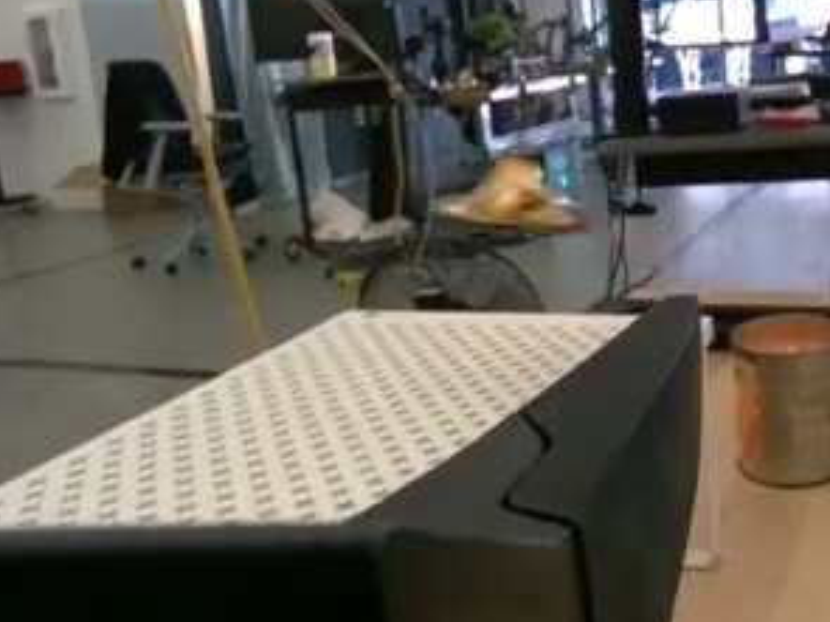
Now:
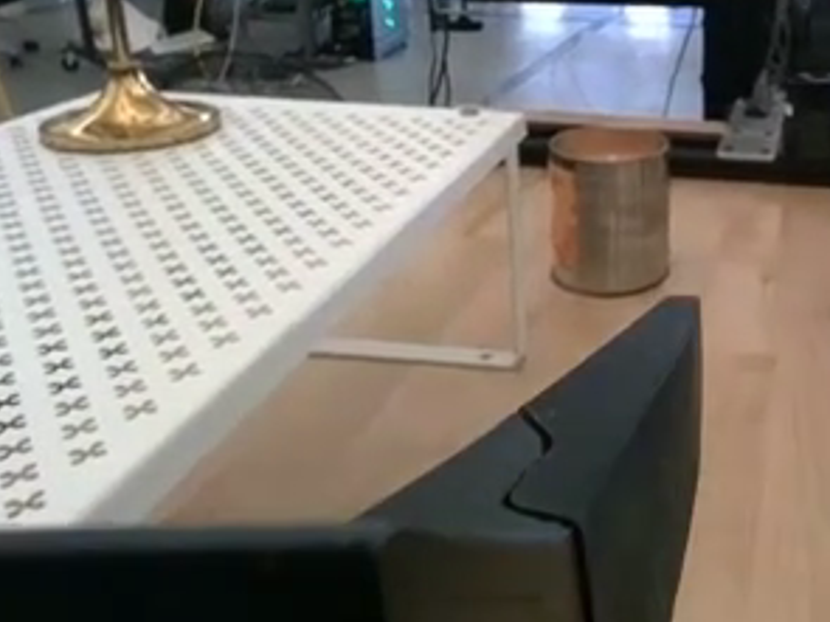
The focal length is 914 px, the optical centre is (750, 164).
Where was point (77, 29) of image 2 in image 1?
[299, 223]
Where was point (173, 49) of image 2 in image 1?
[376, 235]
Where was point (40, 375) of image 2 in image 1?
hidden
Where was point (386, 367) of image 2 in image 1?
hidden
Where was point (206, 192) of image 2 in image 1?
[440, 417]
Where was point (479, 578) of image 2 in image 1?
on the gripper
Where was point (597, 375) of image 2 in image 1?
on the gripper
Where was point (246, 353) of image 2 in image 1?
hidden
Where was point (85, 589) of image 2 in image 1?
on the gripper
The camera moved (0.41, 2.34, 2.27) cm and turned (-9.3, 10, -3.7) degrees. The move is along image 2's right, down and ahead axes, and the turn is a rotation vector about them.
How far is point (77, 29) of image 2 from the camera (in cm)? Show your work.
Same point in image 1: (299, 223)
Lens distortion: too large to triangulate
Depth by eye ≈ 398.5 cm
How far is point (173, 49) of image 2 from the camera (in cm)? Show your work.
Same point in image 1: (376, 235)
Lens distortion: small
Without the rotation = (376, 235) rotated by (9.3, -10, 3.7) degrees = (172, 53)
Parallax in y = 53 - 49 = 4 px, too small to triangulate
Depth by eye ≈ 368.9 cm
